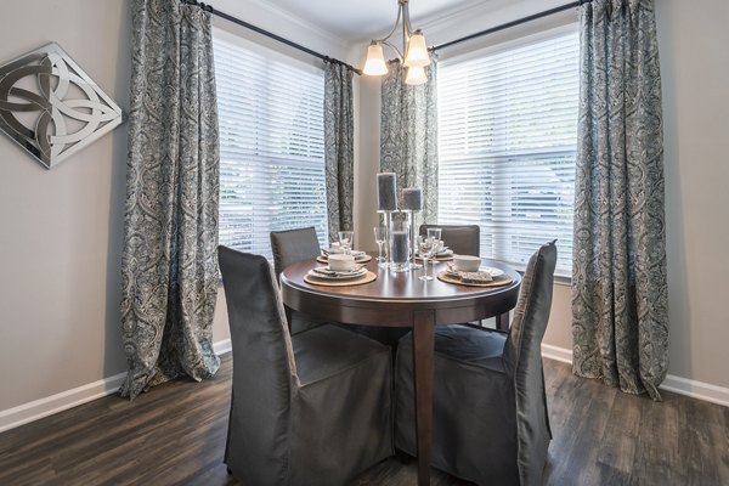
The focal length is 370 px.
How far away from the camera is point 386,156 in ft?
11.6

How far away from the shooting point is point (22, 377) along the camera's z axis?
1.97 meters

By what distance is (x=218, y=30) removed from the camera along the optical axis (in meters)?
2.73

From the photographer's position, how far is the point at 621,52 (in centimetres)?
227

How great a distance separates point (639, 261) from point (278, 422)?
2200mm

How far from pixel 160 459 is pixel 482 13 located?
12.0ft

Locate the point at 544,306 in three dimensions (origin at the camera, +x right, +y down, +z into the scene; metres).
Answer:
(0.68, 0.24, 1.41)

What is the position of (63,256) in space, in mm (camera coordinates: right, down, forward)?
(-1677, 78, 2084)

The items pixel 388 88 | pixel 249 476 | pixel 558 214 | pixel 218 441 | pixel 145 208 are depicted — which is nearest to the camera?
pixel 249 476

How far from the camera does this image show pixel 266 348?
4.42 ft

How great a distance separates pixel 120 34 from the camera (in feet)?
7.32

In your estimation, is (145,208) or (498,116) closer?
(145,208)

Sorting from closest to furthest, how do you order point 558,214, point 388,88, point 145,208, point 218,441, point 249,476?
point 249,476, point 218,441, point 145,208, point 558,214, point 388,88

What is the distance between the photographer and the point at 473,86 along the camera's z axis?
3182mm

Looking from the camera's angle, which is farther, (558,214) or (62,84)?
(558,214)

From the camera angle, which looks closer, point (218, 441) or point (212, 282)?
point (218, 441)

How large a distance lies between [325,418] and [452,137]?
2671 mm

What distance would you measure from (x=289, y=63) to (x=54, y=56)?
1745 mm

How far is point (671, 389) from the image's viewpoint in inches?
90.9

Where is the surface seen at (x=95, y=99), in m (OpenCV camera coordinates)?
(-1.53, -0.82, 2.13)

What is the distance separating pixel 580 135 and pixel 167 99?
2658 millimetres

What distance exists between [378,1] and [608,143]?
6.71 feet

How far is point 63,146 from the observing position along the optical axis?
2027 mm
